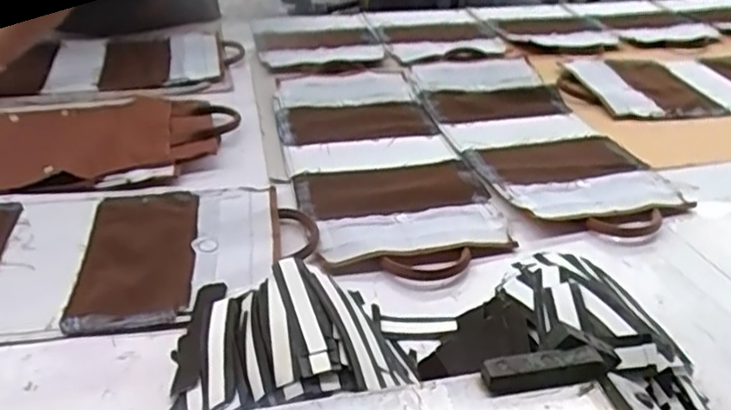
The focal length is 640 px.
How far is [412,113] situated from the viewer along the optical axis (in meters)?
1.011

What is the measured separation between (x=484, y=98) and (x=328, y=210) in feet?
1.434

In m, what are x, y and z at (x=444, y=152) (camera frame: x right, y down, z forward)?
(0.115, -0.077, 0.933)

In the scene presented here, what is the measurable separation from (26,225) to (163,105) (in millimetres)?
287

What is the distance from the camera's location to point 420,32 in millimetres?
1284

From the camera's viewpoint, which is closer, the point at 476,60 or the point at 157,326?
the point at 157,326

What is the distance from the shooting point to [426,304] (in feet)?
2.184

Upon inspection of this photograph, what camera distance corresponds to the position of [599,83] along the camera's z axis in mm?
1125

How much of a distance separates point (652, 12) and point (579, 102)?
592 mm

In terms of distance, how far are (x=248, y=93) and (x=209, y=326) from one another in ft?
1.711

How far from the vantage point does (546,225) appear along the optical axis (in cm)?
77.7

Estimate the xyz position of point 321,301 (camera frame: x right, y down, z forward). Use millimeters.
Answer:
(-41, 88, 585)

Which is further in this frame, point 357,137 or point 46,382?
point 357,137

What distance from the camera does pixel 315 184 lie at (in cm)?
84.4

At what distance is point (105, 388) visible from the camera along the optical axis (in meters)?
0.563

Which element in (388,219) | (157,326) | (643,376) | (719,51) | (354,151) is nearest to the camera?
(643,376)

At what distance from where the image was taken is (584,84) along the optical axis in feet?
3.653

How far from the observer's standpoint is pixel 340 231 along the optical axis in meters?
0.755

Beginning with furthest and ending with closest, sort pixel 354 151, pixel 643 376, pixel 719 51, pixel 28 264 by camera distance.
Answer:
pixel 719 51, pixel 354 151, pixel 28 264, pixel 643 376

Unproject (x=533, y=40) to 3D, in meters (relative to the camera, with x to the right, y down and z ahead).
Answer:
(0.333, -0.328, 1.273)

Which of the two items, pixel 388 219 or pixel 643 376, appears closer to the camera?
pixel 643 376

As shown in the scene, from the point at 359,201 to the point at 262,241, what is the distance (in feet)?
0.486

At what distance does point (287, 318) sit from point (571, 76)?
2.662 feet
